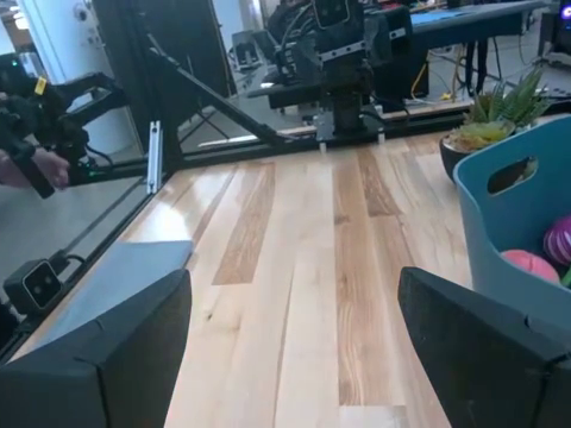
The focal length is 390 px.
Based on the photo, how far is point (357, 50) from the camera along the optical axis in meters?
0.54

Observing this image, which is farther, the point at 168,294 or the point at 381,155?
the point at 381,155

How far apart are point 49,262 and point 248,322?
257mm

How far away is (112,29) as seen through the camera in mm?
692

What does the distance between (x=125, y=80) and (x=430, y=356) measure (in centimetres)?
79.1

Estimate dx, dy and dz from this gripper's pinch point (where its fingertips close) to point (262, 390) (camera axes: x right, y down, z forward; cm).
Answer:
(-2.1, 11.4, 17.8)

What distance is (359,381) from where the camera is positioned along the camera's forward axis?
283 mm

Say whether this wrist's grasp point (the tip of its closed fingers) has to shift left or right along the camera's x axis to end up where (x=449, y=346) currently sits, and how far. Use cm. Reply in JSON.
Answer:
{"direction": "right", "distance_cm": 3.2}

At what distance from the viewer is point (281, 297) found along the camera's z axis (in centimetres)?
38.0

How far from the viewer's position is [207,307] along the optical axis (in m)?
0.39

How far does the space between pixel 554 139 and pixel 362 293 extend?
20.7cm

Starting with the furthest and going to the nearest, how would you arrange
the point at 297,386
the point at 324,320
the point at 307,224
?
the point at 307,224, the point at 324,320, the point at 297,386

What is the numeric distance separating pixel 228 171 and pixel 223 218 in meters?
0.20

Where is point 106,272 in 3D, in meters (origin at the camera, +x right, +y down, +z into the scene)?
(-0.213, 0.070, 0.445)

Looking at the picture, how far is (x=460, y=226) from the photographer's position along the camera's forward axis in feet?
1.44

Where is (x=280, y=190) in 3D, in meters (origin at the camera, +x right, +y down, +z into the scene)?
(-0.009, -0.036, 0.613)

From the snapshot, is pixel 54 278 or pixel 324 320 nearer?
pixel 324 320

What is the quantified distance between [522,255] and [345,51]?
36.5 cm

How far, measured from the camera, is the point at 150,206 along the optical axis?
655 millimetres

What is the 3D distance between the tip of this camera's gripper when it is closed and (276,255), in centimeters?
34.1

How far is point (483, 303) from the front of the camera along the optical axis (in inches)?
3.22

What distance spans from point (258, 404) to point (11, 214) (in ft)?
12.49

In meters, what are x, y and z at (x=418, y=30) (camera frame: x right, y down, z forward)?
(0.349, -0.485, 1.042)

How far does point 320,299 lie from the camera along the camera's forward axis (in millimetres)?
369

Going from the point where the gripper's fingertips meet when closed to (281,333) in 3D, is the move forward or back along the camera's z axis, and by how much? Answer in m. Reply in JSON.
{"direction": "forward", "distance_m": 0.228}

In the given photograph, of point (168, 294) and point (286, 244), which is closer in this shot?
point (168, 294)

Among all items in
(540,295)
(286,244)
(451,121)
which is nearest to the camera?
(540,295)
